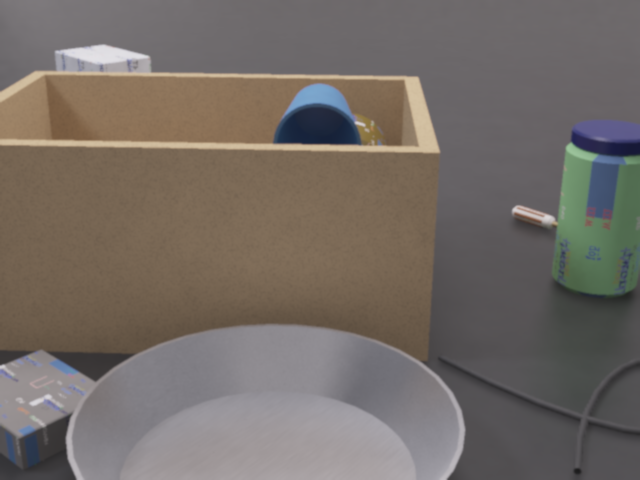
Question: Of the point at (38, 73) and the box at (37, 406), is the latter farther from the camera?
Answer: Nope

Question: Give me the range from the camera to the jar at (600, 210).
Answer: Roughly 77.5 centimetres

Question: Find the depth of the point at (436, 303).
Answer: Roughly 79.7 centimetres

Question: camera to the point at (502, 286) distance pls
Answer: Roughly 83.1 centimetres

